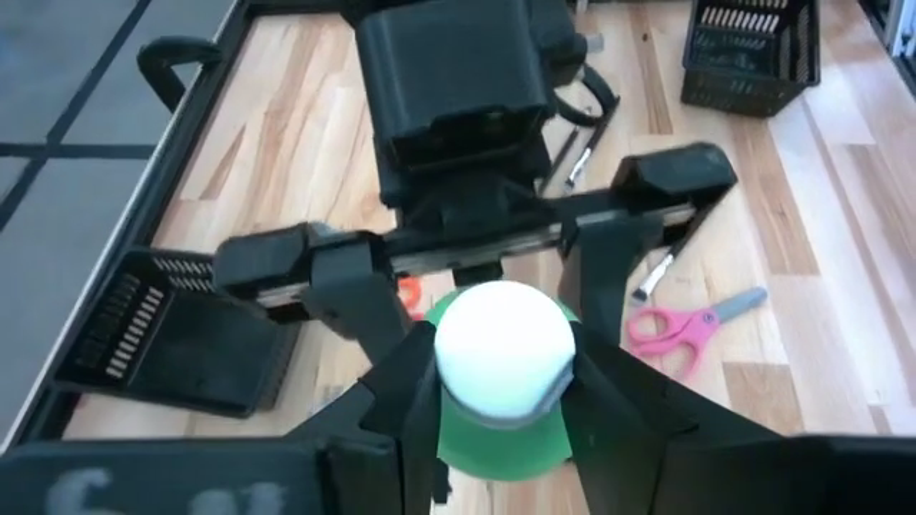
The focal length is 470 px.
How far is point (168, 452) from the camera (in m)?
0.034
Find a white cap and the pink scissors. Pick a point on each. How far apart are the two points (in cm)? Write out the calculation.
White cap: pixel (504, 331), depth: about 8.5 cm
Pink scissors: pixel (689, 326), depth: about 34.5 cm
Offset in the image plane: about 16.7 cm
Depth offset = 34.5 - 8.5 = 26.0 cm
Straight-line distance = sqrt(offset in the image plane^2 + depth offset^2) = sqrt(16.7^2 + 26.0^2) = 30.9 cm
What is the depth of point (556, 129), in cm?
45.4
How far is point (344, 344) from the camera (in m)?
0.364
